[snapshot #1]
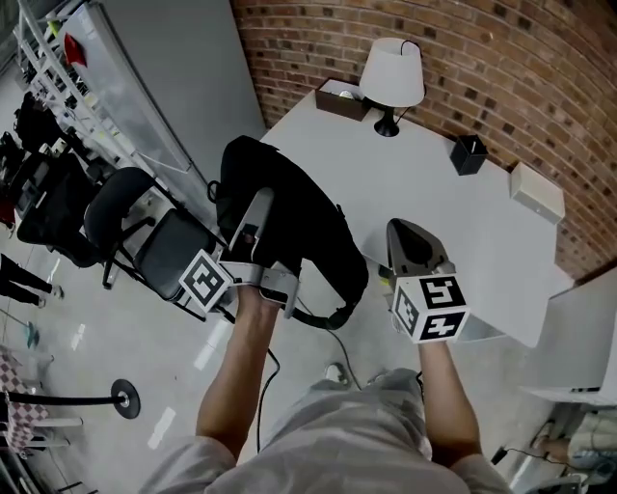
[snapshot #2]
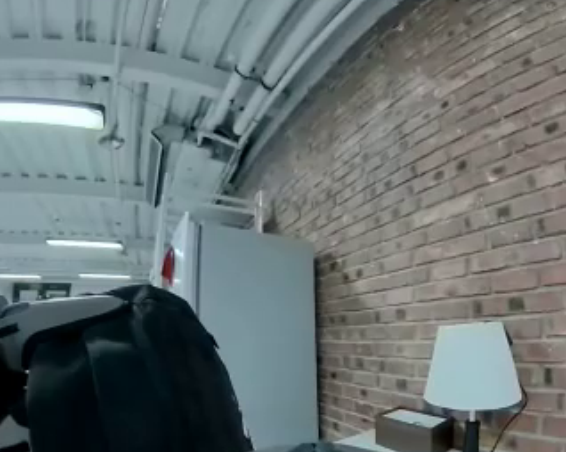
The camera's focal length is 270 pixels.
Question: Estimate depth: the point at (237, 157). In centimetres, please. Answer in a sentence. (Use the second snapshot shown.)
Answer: The depth of the point at (237, 157) is 233.8 centimetres.

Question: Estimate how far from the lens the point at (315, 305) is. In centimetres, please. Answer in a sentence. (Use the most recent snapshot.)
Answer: Along the camera's viewing axis, the point at (315, 305) is 120.8 centimetres out.

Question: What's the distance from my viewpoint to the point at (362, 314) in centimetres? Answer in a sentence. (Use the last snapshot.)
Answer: Measured from the camera, the point at (362, 314) is 93.4 centimetres away.

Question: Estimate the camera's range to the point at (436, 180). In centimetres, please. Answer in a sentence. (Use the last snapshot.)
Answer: The point at (436, 180) appears at a camera distance of 78.0 centimetres.

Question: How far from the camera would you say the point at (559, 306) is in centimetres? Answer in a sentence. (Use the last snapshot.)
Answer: From the lens, the point at (559, 306) is about 39.4 centimetres away.

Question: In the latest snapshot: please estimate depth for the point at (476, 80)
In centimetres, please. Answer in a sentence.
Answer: Relative to the camera, the point at (476, 80) sits at a depth of 71.4 centimetres.

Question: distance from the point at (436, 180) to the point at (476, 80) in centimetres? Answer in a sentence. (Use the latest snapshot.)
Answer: Measured in 3D, the distance from the point at (436, 180) to the point at (476, 80) is 34.7 centimetres.

